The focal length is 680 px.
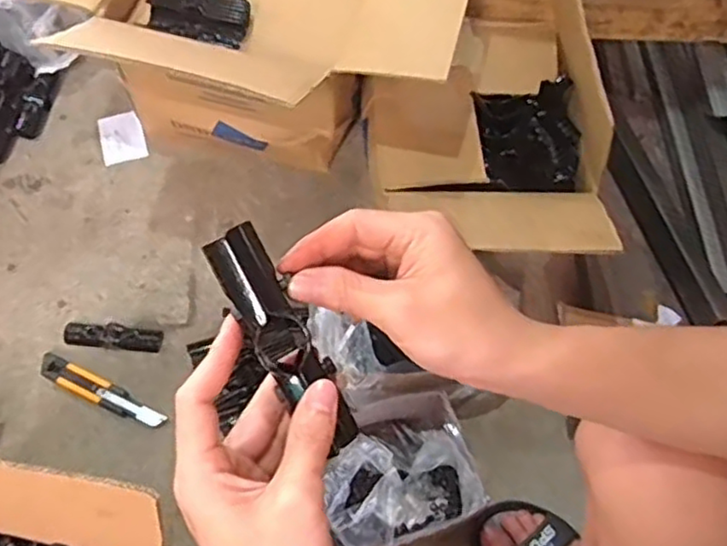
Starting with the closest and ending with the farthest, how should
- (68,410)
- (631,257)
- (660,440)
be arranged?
(660,440), (68,410), (631,257)

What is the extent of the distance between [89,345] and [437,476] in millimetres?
489

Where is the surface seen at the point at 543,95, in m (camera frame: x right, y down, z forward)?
(0.249, -0.245, 0.936)

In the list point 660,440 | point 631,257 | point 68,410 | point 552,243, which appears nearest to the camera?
point 660,440

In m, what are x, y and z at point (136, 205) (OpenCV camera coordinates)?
(-0.344, -0.103, 1.023)

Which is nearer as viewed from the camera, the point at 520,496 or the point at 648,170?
the point at 520,496

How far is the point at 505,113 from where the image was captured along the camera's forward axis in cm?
92.6

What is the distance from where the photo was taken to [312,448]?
1.103 ft

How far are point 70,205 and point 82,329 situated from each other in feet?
0.709

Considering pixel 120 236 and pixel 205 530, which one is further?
pixel 120 236

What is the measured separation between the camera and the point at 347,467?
0.754 metres

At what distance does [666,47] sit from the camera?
107.5 centimetres

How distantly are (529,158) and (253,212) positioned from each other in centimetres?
41.1

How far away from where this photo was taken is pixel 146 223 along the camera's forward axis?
1009mm

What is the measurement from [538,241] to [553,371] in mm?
440

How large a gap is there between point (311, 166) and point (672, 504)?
740 millimetres

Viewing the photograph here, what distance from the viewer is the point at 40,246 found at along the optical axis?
991mm

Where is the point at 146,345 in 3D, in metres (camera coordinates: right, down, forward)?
(-0.293, 0.098, 0.912)

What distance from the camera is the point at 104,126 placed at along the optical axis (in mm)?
1088

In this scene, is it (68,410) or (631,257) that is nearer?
(68,410)

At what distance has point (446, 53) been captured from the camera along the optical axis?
0.792 m

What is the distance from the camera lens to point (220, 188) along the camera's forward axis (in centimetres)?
102.9

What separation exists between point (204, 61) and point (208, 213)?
290mm
